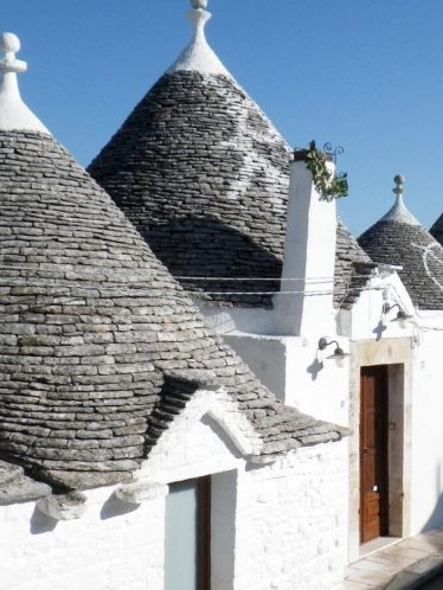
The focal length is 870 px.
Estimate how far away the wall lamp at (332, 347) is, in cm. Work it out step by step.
Opposite edges: (317, 348), (347, 348)
True span ≈ 34.0 cm
Apparent span = 347 - 317 = 30 px
Depth = focal length · true span / apparent span = 870 · 34.0 / 30 = 986.0 cm
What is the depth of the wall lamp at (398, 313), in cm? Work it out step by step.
Opposite edges: (382, 313), (411, 316)
True span ≈ 38.6 cm
Apparent span = √((411 - 382)² + (316 - 313)²) = 29 px
Depth = focal length · true span / apparent span = 870 · 38.6 / 29 = 1158.0 cm
